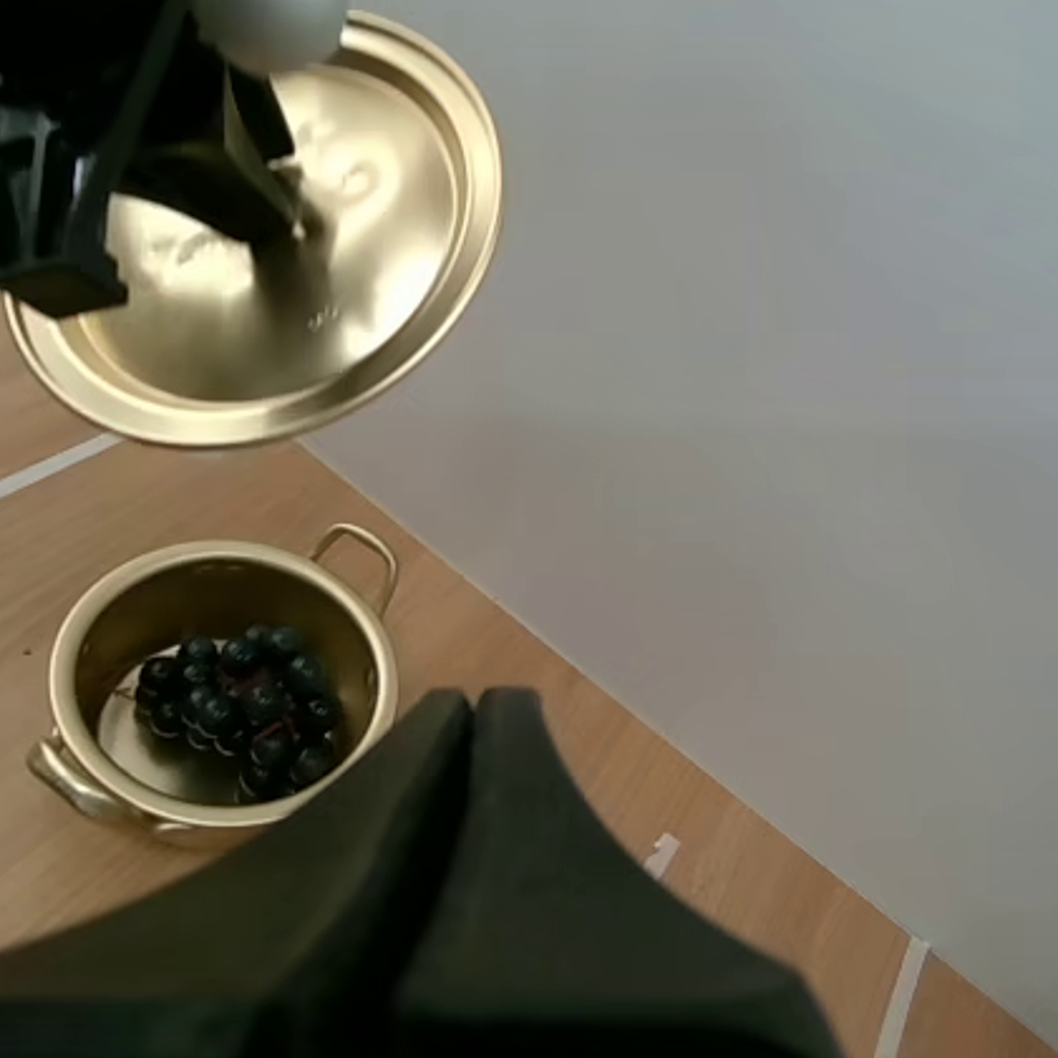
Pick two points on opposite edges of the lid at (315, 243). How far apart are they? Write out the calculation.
Physical span: about 16.4 cm
Edge pixels: (90, 419), (486, 111)
Span in pixels = sqrt((486 - 90)^2 + (419 - 111)^2) = 502 px
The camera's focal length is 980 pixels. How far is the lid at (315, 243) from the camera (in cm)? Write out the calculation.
Distance from the camera = focal length * physical span / span in pixels = 980 * 16.4 / 502 = 32.0 cm
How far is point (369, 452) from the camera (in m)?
0.679
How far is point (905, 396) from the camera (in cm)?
46.2
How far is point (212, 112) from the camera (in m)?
0.246
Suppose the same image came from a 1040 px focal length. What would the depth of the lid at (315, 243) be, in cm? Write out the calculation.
Distance from the camera = focal length * physical span / span in pixels = 1040 * 16.4 / 502 = 34.0 cm
